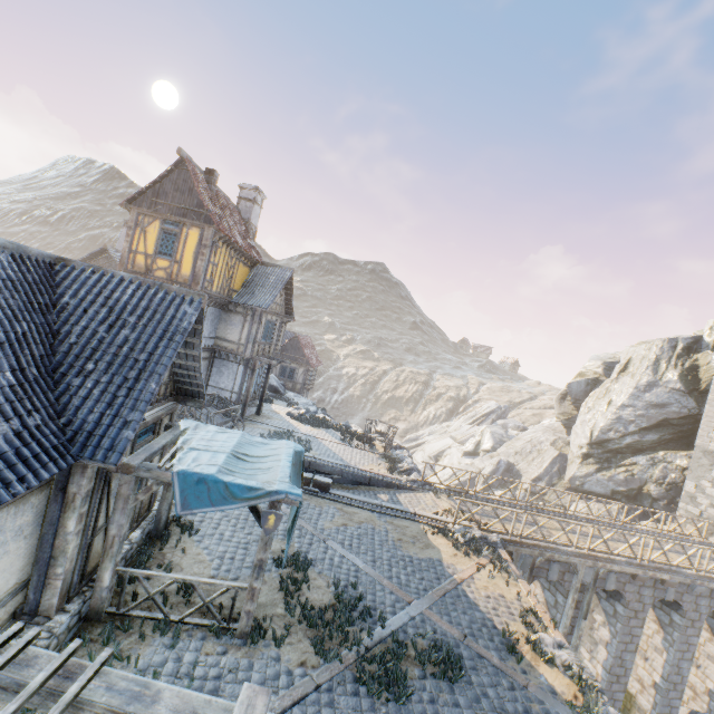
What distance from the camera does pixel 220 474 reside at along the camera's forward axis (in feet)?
22.7

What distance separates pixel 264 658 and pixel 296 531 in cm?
459

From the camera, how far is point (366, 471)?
60.2ft

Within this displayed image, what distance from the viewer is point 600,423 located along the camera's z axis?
97.6 ft

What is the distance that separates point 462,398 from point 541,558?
185 ft

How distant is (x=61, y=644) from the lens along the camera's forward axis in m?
5.97

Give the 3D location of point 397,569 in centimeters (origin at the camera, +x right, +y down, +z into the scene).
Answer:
(122, 639, 1073)

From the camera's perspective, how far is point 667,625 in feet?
54.2

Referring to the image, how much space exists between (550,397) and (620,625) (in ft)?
207

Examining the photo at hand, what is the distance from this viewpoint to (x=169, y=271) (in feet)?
55.8

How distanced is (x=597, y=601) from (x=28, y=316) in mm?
23653

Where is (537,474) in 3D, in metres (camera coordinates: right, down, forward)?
(17.51, 11.44, 34.69)

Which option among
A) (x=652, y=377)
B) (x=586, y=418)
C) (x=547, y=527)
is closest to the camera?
(x=547, y=527)

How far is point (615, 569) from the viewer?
597 inches

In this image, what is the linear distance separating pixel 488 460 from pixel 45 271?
42.3 meters

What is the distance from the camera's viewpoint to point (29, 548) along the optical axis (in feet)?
18.9

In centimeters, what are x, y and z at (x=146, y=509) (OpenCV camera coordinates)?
(-558, 404, 948)

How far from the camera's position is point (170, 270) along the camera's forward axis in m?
17.0

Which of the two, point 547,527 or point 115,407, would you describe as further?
point 547,527

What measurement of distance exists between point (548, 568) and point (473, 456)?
97.6 feet

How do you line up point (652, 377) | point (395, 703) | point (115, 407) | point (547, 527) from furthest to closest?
point (652, 377), point (547, 527), point (395, 703), point (115, 407)

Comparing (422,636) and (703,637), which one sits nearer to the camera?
(422,636)
